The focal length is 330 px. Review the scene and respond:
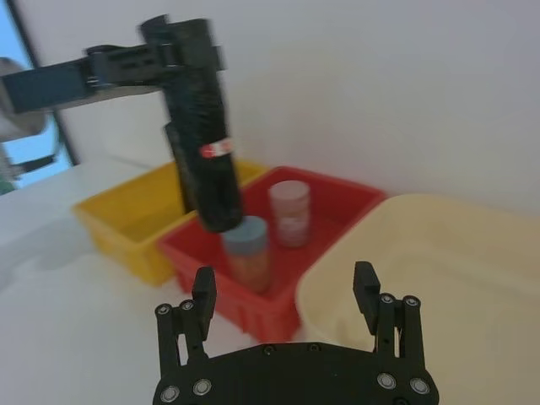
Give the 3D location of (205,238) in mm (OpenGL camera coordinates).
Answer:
(-85, -46, -426)

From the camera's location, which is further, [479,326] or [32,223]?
[32,223]

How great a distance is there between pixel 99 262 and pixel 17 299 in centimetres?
10.1

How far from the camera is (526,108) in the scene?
326 mm

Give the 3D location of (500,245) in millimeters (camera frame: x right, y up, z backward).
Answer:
(259, -49, -371)

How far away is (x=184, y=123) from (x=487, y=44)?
11.88 inches

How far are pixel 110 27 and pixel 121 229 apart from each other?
38.4 centimetres

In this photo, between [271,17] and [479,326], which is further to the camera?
[271,17]

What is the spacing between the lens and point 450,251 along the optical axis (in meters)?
0.41

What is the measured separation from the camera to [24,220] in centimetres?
56.9

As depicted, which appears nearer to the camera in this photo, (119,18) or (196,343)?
(196,343)

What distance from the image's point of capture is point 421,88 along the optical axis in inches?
14.69

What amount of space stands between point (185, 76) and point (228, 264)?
0.27 meters

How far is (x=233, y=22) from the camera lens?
471mm

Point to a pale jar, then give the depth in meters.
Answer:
(289, 212), 0.421 meters

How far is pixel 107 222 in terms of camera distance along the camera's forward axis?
0.51 m

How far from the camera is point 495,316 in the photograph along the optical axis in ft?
1.11

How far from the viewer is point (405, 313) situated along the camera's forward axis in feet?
0.48
